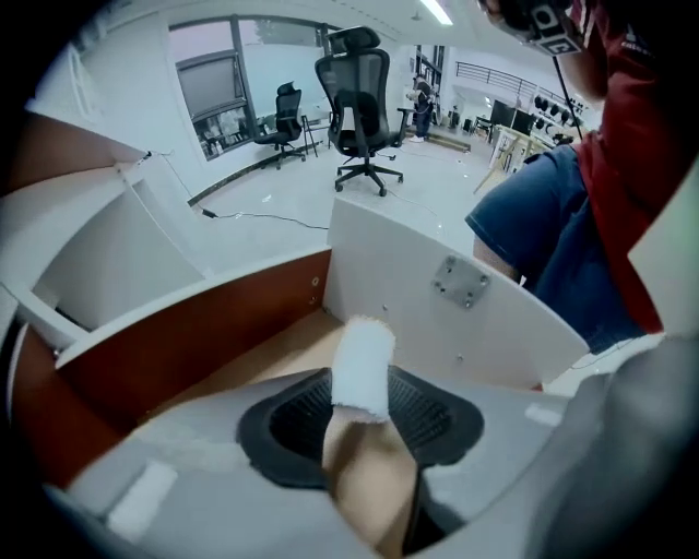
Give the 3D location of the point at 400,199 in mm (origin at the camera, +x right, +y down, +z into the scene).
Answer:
(382, -671, 1221)

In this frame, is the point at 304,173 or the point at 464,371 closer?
the point at 464,371

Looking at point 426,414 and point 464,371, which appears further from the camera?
point 464,371

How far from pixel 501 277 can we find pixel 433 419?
0.375ft

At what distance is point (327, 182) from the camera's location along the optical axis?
4.793ft

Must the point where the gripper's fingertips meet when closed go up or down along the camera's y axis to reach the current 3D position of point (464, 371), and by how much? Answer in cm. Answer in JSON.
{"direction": "down", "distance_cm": 3.8}

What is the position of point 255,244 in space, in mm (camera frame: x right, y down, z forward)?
(-662, -260, 1006)

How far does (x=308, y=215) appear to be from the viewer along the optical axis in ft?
3.79

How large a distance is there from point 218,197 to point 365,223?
7.830 feet

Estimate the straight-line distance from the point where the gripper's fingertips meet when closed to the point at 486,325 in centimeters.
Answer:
10.9

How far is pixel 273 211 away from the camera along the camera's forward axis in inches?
48.46

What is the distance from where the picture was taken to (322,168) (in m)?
1.72

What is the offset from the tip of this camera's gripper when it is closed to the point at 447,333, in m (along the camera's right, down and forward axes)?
(0.082, -0.004, 0.032)

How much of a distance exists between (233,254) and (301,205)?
0.65m

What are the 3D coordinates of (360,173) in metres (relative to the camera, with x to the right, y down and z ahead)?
(0.074, -1.001, 1.345)

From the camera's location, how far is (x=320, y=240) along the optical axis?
100.6 cm

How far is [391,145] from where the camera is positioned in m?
1.05

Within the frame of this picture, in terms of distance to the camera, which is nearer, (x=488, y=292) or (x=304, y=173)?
(x=488, y=292)

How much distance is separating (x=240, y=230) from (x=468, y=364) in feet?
4.82

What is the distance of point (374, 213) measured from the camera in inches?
6.15

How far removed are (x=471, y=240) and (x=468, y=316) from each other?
43.50 inches

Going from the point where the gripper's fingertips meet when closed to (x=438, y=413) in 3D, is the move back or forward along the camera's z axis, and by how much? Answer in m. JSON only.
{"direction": "back", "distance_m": 0.051}

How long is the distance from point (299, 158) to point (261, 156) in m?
0.63

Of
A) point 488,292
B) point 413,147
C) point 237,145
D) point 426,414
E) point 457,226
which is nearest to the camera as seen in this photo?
point 426,414

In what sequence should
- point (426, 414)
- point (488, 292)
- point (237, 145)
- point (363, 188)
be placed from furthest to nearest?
1. point (237, 145)
2. point (363, 188)
3. point (488, 292)
4. point (426, 414)

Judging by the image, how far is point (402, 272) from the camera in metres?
0.16

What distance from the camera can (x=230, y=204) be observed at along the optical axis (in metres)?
1.40
